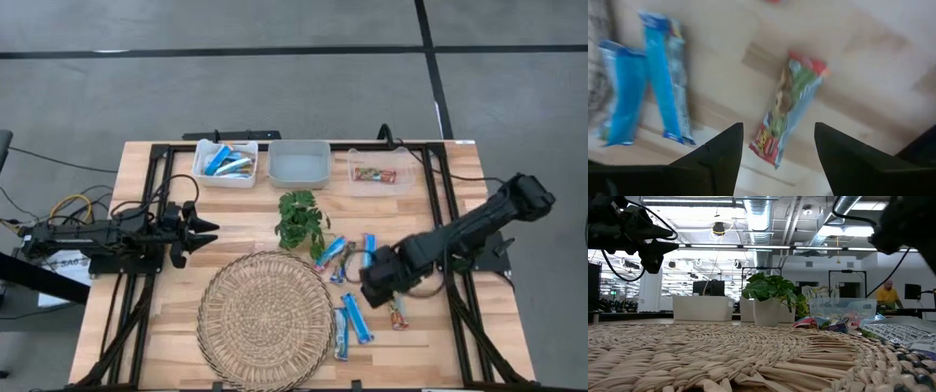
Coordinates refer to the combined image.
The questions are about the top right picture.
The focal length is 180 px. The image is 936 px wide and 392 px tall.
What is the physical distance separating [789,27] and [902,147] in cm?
20.1

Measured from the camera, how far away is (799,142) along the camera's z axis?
223 mm

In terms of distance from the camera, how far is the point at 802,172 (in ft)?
0.82

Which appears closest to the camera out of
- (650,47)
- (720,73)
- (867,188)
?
(867,188)

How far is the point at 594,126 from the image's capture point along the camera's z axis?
9.15 inches

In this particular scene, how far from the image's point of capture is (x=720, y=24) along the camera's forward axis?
159mm

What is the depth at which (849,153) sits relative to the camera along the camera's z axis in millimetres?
70

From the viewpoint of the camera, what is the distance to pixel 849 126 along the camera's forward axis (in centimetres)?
20.6

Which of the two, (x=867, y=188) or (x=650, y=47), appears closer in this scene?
(x=867, y=188)

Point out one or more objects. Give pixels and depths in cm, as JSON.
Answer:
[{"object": "red-ended bar", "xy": [788, 109], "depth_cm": 18.4}]

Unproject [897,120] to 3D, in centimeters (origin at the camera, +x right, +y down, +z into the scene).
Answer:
(15.3, 2.4, 19.7)

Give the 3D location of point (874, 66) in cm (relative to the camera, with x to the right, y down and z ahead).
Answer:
(10.8, -3.1, 16.9)

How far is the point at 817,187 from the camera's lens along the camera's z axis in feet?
0.87

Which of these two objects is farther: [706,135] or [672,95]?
[706,135]

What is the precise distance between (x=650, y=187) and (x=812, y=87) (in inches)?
6.26

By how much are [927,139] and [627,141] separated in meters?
0.35

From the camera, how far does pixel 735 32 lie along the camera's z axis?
0.16 meters

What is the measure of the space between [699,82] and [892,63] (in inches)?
7.63
